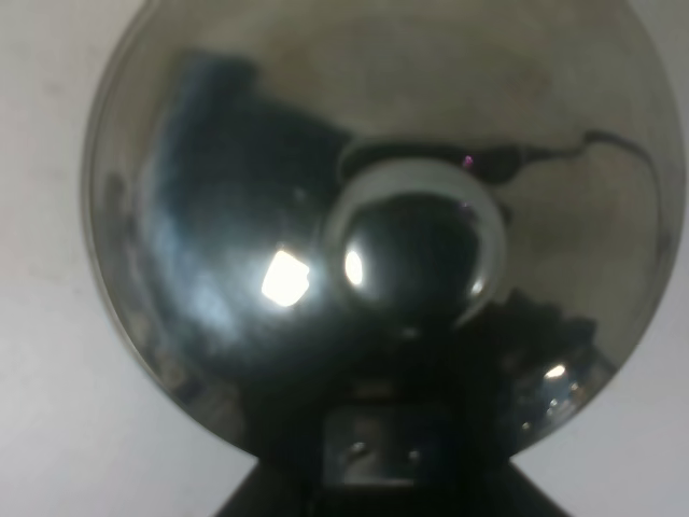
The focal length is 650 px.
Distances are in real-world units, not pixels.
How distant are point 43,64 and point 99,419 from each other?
0.372 ft

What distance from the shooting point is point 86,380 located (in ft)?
0.702

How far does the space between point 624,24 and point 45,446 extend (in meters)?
0.232

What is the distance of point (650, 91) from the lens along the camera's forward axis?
0.208m

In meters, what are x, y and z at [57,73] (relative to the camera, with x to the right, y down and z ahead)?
(-0.084, -0.056, 0.194)

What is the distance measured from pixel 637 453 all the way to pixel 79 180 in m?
0.216

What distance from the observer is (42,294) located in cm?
20.7

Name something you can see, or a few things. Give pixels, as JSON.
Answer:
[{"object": "teapot", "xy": [270, 162]}]

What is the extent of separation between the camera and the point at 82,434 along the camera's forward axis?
21.8 centimetres

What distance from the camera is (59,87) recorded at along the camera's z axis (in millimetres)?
194

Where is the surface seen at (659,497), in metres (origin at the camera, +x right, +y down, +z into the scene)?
(0.119, 0.088, 0.246)

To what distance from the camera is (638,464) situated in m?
0.242

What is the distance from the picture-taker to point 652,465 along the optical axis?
9.57 inches

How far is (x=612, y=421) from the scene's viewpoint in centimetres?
23.8

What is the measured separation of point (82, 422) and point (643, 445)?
0.199m
